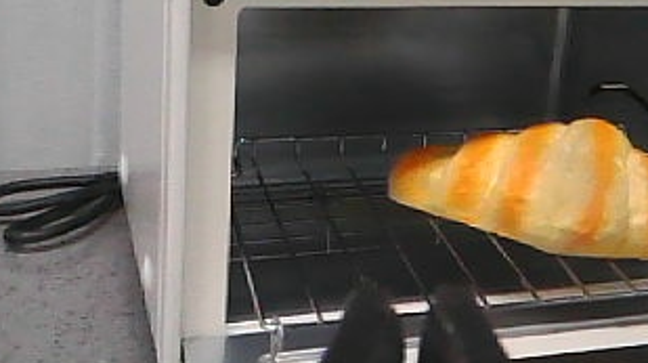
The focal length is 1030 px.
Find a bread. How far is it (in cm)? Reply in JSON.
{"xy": [565, 189], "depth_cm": 43.9}
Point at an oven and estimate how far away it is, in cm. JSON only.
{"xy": [317, 36], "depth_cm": 59.9}
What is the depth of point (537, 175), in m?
0.445
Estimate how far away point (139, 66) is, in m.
0.473
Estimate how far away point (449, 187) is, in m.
0.457
